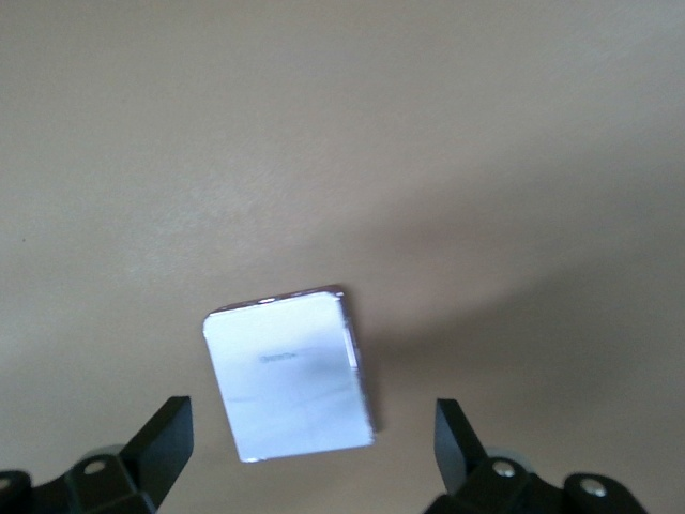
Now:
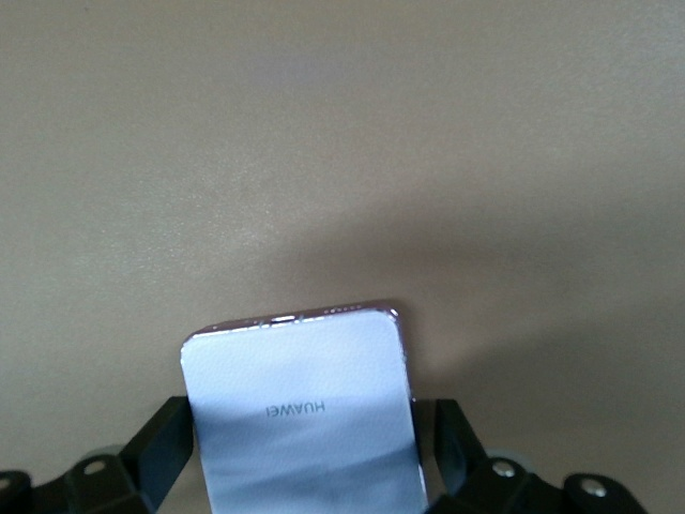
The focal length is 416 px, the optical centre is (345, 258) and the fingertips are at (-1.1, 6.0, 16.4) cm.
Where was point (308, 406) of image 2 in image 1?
[285, 355]
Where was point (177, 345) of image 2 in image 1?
[200, 321]
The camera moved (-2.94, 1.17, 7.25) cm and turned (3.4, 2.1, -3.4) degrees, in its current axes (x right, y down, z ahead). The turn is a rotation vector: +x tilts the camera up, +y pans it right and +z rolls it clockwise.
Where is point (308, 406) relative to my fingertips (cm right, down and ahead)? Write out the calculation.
In image 1: (285, 355)
Lens distortion: small
Corrected for the turn = (285, 355) rotated by (-3.4, -2.1, 3.4) degrees = (262, 378)
Parallax in x = 262 − 308 = -46 px
Pixels from centre = 262 − 345 = -83 px
Depth = (focal length × move right − pixels from centre × move ahead) / parallax = (416 × (-2.94) − (-83) × 7.25) / (-46) = (-1223.04 − (-601.75)) / (-46) = -621.29 / (-46) = 13.5 cm
Right of the camera = (x − centre x) × depth / focal length = (308 − 345) × 13.5 / 416 = -1.2 cm
Down from the camera = (y − centre y) × depth / focal length = (406 − 258) × 13.5 / 416 = 4.8 cm
Offset = (right, down, depth) − fingertips = (-1.2, 4.8, 13.5) − (-1.1, 6.0, 16.4) = (-0.1, -1.2, -2.9) cm
Between the fingers? maybe
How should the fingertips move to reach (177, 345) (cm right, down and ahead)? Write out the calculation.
In image 1: (200, 321)
Lens distortion: small
Corrected for the turn = (200, 321) rotated by (-3.4, -2.1, 3.4) degrees = (177, 338)
Parallax in y = 338 − 345 = -7 px, too small to triangulate
Depth by eye ≈ 15.6 cm
Right of the camera = (x − centre x) × depth / focal length = (177 − 345) × 15.6 / 416 = -6.3 cm
Down from the camera = (y − centre y) × depth / focal length = (345 − 258) × 15.6 / 416 = 3.3 cm
Offset = (right, down, depth) − fingertips = (-6.3, 3.3, 15.6) − (-1.1, 6.0, 16.4) = (-5.2, -2.7, -0.8) cm
Between the fingers? no
